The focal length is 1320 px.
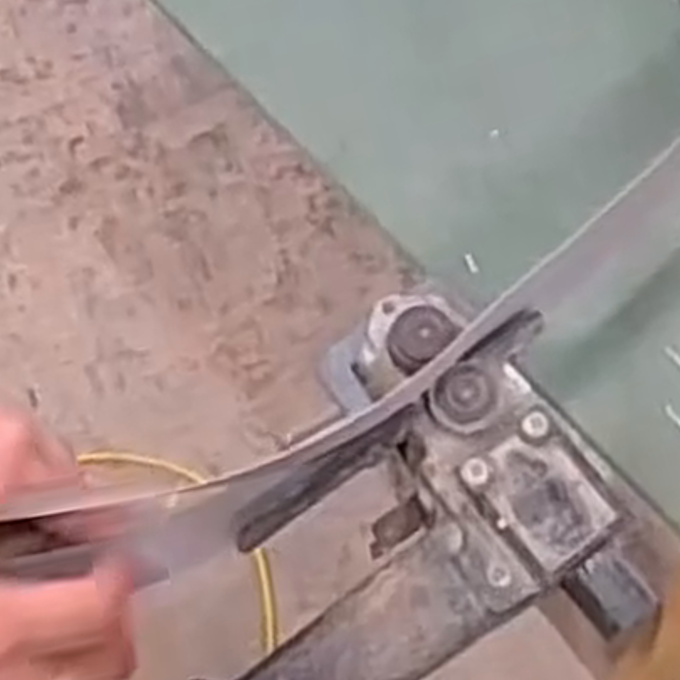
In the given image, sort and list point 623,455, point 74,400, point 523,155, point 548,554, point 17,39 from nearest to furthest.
point 548,554 → point 623,455 → point 523,155 → point 74,400 → point 17,39

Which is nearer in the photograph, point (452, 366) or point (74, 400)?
point (452, 366)

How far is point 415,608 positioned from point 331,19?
265 millimetres

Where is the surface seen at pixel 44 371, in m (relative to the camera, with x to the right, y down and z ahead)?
(-0.293, 0.030, 1.338)

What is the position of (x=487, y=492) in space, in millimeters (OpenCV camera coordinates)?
(50, 52, 454)

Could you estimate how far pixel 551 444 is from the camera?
1.514 feet

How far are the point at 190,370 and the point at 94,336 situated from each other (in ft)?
0.351

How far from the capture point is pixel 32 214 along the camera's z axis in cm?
140.0

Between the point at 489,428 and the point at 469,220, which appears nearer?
the point at 489,428

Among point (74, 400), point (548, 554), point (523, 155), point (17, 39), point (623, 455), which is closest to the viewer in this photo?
point (548, 554)

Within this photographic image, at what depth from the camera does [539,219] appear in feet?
1.778

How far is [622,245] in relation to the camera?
0.533m

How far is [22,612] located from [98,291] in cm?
99.7

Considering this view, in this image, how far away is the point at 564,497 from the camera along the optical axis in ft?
1.494

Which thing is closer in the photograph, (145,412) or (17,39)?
(145,412)

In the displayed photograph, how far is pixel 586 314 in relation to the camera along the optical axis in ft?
1.725

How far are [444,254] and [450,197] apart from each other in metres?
0.029

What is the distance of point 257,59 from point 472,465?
215 millimetres

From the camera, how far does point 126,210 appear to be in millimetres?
1395

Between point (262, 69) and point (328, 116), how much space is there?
3.6 centimetres

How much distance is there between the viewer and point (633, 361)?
51.9 centimetres

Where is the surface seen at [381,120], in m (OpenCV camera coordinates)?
(0.018, -0.094, 0.563)

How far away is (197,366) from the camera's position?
132.9 centimetres
